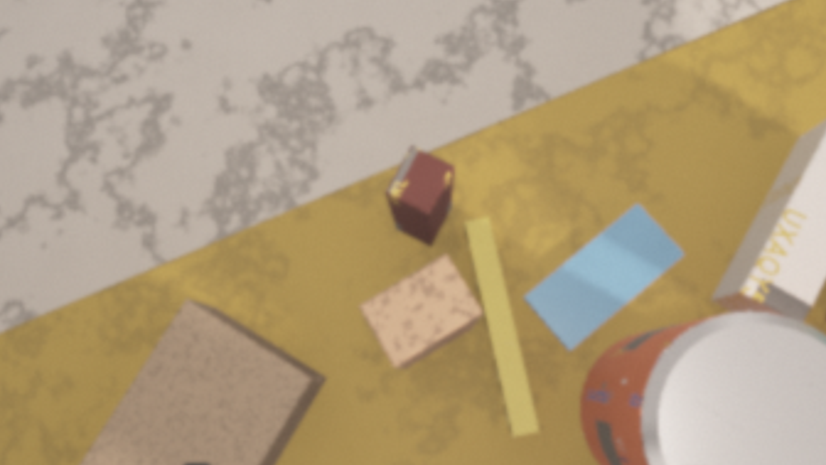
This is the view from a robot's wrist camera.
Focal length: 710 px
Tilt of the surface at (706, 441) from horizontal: 0 degrees
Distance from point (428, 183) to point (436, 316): 5.6 cm
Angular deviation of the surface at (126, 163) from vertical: 90 degrees
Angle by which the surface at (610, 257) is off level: 0 degrees
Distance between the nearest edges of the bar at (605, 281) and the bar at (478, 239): 0.9 cm
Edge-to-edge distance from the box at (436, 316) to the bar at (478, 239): 0.7 cm
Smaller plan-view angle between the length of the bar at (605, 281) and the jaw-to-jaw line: 39 degrees
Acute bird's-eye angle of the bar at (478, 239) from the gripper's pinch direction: 78 degrees
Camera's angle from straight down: 12 degrees
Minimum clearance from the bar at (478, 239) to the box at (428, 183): 1.0 cm
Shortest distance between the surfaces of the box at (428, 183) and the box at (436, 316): 1.9 cm
